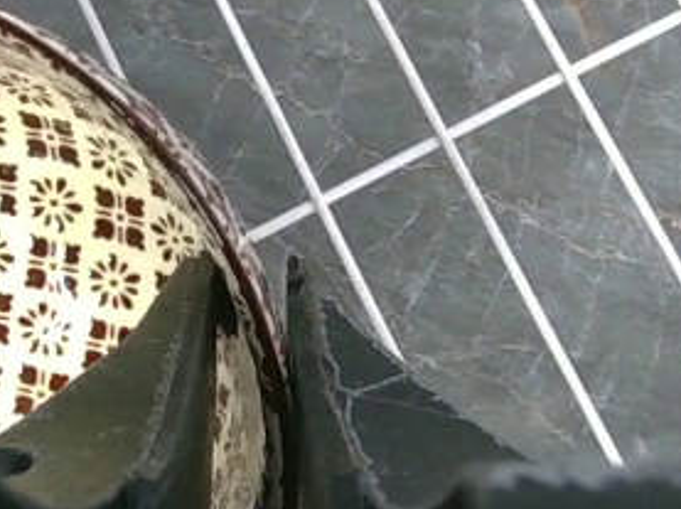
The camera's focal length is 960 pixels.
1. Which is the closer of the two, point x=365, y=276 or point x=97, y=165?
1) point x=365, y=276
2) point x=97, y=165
2) point x=97, y=165
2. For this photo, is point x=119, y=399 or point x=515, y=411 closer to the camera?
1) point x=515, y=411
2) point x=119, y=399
2) point x=119, y=399
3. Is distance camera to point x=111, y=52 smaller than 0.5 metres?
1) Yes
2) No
1) Yes
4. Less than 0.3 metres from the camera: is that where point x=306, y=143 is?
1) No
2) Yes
2) Yes
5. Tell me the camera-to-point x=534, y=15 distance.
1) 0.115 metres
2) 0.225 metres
2) 0.225 metres
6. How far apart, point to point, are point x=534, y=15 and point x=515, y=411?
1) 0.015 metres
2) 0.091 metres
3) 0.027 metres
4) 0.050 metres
2) 0.091 metres
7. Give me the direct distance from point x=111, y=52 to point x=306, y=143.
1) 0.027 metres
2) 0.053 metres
2) 0.053 metres
